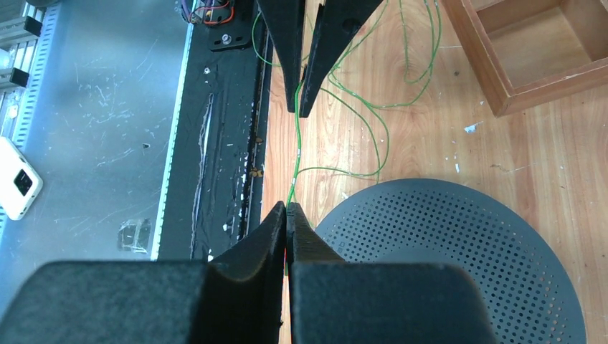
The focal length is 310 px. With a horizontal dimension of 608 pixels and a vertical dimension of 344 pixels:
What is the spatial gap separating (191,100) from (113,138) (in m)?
0.15

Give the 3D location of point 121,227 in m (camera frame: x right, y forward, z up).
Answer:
(-0.254, 0.433, -0.081)

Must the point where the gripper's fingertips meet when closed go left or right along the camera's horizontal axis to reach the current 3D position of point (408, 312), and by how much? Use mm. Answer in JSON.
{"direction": "right", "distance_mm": 17}

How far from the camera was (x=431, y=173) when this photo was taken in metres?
0.31

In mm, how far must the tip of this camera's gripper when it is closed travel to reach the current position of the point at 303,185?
205

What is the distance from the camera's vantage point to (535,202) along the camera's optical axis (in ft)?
0.89

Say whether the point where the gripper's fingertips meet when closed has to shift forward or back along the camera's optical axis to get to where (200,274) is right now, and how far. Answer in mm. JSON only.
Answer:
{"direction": "back", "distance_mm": 115}

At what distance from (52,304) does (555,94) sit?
35.8cm

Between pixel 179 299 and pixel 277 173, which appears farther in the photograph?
pixel 277 173

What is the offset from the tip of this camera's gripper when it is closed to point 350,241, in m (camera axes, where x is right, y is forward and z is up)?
(0.047, 0.108, -0.040)

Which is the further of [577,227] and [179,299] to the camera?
[577,227]

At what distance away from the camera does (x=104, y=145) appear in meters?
0.48

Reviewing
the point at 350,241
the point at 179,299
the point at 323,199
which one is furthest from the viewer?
the point at 323,199

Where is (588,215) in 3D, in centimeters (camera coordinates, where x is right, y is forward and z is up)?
(24.2, 25.8, -3.8)

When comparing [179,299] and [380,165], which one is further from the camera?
[380,165]

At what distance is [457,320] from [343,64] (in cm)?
36.8

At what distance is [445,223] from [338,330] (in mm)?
233

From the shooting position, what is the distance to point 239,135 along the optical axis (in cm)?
40.0

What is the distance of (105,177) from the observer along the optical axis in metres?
0.47

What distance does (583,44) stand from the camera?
28.0cm

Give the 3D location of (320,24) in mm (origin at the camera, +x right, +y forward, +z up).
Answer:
(8, 132, 62)

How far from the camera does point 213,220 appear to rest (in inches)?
15.16

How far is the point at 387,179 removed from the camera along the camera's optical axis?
322 mm

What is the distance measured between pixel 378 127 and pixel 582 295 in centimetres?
22.5

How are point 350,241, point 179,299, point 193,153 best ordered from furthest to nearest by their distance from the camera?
point 193,153 → point 350,241 → point 179,299

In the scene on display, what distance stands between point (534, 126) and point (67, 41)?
75.2 centimetres

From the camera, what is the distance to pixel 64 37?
23.10 inches
